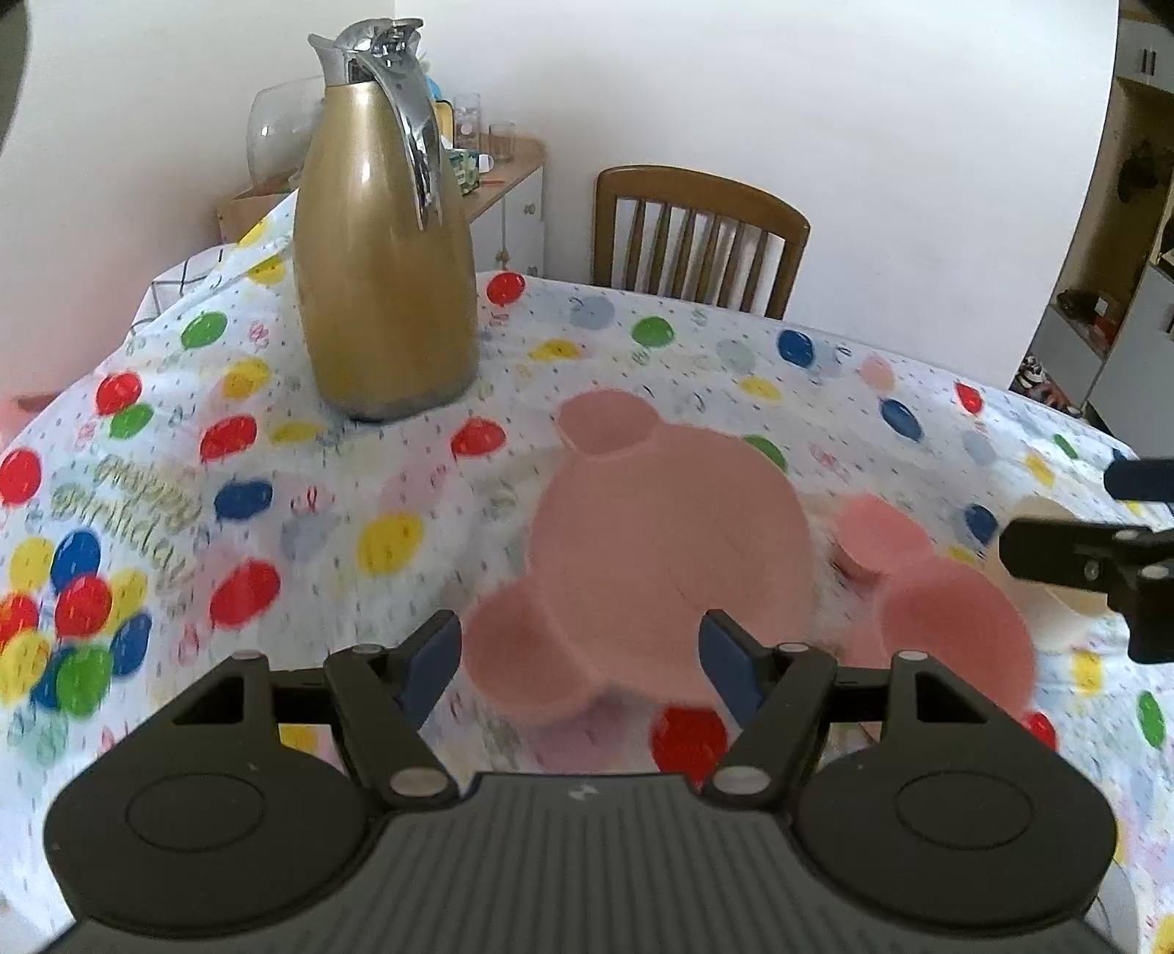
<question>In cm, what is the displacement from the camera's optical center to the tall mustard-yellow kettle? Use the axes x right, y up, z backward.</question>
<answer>[-12.7, 16.7, -30.5]</answer>
